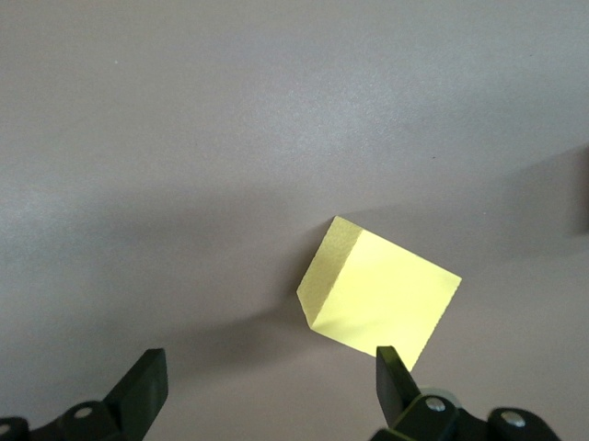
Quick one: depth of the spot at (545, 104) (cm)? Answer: The depth is 24.8 centimeters.
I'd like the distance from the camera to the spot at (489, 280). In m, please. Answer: Looks like 0.261 meters.
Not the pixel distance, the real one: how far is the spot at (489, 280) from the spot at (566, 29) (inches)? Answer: I get 7.2 inches.
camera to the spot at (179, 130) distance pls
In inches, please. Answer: The depth is 8.7 inches.
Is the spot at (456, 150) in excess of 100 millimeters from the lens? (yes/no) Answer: Yes
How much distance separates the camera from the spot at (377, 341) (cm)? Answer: Estimated at 19.1 centimeters.
